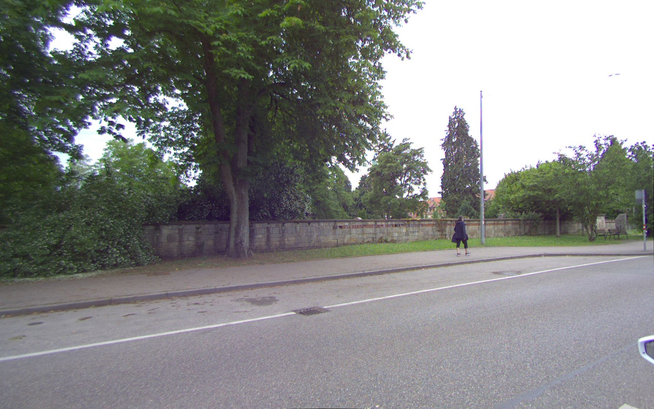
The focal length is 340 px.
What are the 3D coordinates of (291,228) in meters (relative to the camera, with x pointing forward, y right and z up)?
(15.44, -1.74, -0.93)

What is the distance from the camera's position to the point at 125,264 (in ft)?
33.6

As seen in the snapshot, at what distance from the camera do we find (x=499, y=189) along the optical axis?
32.7 meters

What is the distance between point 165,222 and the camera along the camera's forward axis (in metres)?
12.8

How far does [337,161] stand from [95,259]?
9.32 meters

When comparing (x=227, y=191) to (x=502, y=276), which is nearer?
(x=502, y=276)

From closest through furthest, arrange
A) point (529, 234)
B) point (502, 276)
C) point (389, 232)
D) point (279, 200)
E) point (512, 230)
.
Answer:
point (502, 276) → point (279, 200) → point (389, 232) → point (529, 234) → point (512, 230)

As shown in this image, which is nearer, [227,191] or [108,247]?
[108,247]

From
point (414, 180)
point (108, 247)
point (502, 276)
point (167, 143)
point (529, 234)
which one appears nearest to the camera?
point (502, 276)

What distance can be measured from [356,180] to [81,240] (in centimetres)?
6490

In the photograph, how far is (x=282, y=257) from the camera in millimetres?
12201

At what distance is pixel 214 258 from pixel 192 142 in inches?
277

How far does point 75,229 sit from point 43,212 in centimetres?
145

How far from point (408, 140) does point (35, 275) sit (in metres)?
51.1

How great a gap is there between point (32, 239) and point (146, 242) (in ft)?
11.0

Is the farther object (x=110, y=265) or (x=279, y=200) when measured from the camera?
(x=279, y=200)

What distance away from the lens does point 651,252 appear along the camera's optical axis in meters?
14.9

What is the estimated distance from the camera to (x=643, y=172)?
2567 cm

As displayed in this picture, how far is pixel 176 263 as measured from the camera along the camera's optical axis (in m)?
10.3

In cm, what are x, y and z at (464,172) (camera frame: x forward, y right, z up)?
(5461, 2201, 535)

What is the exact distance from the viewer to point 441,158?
57.7 m

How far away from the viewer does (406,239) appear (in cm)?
1935

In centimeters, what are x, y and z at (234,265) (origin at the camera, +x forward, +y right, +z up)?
(1044, -297, -175)
